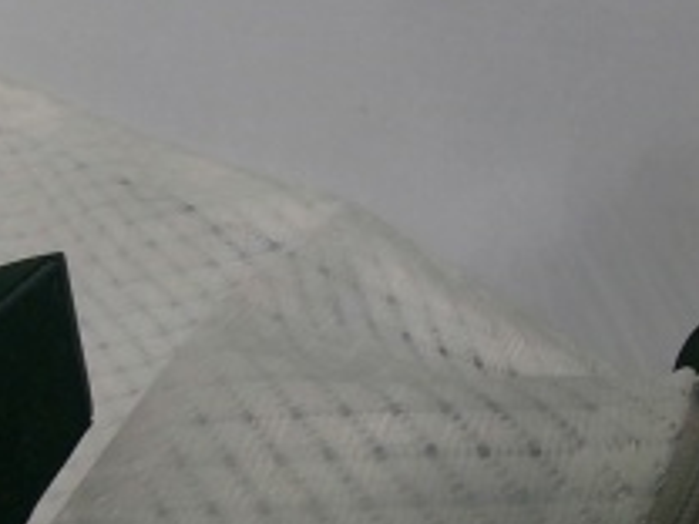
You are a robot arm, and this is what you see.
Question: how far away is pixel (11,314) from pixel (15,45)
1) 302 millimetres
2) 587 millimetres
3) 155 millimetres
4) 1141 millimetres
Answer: 3

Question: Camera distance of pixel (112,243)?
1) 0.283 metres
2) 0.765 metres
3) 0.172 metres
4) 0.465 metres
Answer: 3

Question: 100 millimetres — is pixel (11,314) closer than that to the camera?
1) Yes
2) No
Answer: 1

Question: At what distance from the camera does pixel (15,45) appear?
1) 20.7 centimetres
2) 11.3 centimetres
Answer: 1

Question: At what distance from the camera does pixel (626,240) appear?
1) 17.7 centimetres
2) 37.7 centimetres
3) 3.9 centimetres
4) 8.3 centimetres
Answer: 1

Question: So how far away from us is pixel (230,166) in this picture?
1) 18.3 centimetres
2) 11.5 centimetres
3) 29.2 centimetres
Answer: 1

